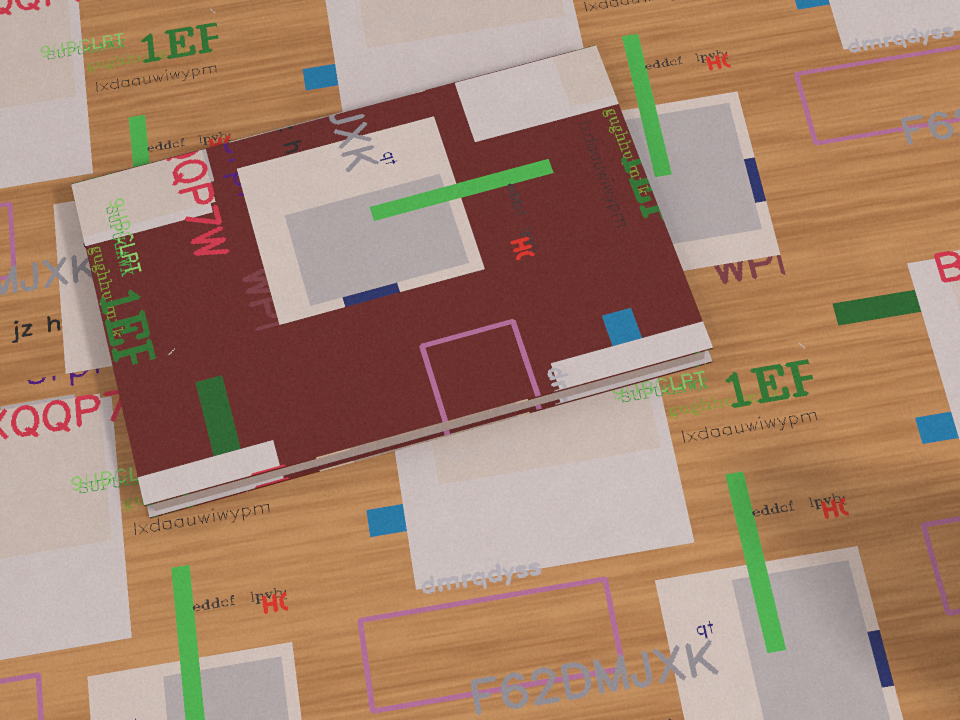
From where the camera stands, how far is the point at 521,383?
0.679 meters

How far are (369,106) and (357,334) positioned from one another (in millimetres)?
86

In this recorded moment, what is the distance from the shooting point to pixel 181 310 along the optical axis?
70.0 cm

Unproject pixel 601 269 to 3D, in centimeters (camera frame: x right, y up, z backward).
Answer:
(3.8, 2.8, -69.8)

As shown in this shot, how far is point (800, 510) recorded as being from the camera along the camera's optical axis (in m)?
0.663

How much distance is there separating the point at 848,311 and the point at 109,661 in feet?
0.810

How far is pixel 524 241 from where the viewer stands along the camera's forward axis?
0.705 meters

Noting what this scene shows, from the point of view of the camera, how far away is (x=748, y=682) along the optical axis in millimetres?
638

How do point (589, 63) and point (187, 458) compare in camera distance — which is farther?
point (589, 63)

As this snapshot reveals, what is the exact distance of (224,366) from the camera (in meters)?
0.689

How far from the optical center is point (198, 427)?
0.679 m

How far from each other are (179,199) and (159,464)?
9.5 centimetres

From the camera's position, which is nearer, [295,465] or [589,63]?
[295,465]

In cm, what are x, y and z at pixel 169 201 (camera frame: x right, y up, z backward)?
(-9.9, 5.1, -72.1)

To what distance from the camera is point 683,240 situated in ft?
2.336

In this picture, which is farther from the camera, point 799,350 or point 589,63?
point 589,63

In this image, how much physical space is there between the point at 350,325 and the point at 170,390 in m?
0.058

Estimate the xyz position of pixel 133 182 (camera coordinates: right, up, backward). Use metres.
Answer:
(-0.111, 0.057, -0.725)

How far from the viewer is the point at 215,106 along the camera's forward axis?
750 millimetres

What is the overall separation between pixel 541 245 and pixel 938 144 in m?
0.134

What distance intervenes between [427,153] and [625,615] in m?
0.168
